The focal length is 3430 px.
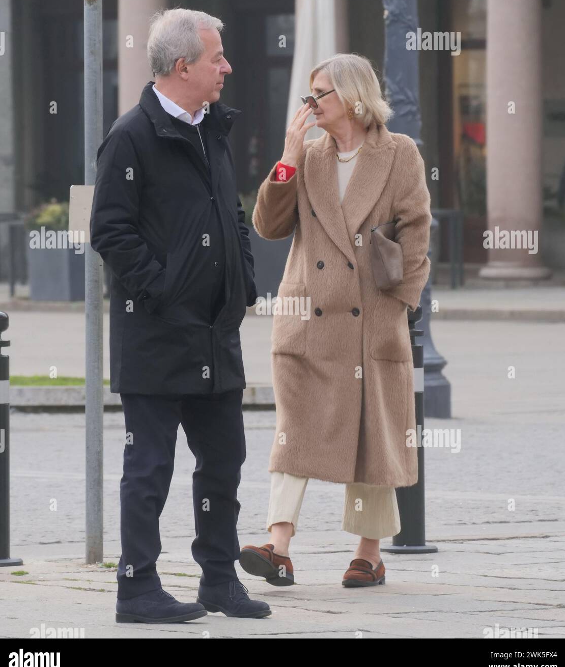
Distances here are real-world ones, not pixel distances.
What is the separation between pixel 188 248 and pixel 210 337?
0.32 metres

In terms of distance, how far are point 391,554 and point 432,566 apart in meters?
0.85

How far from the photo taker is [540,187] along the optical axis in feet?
153

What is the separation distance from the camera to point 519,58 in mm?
45465

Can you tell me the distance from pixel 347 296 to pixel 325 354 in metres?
0.23

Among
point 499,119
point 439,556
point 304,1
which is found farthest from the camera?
point 499,119

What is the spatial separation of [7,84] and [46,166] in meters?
4.15

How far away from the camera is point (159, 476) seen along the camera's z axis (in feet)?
35.9

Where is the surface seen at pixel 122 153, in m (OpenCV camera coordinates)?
(-0.51, -0.57, 10.89)

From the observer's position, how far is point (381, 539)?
49.0ft

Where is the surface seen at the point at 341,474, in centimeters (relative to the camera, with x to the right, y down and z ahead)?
(21, 50, 1224)

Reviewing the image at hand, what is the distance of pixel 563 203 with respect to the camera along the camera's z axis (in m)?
48.2

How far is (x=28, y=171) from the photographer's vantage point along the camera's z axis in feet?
192

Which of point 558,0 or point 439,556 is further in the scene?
point 558,0

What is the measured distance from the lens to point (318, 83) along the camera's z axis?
1249 cm

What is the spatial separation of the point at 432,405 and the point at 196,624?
1271cm

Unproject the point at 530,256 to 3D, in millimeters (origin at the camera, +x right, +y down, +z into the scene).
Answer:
(3427, -1060, 47467)

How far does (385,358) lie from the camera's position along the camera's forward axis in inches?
488

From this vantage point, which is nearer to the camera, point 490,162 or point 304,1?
point 304,1

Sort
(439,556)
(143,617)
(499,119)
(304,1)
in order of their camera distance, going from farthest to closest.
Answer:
(499,119)
(304,1)
(439,556)
(143,617)

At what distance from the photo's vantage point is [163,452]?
11.0m

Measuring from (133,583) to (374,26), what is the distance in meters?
45.4
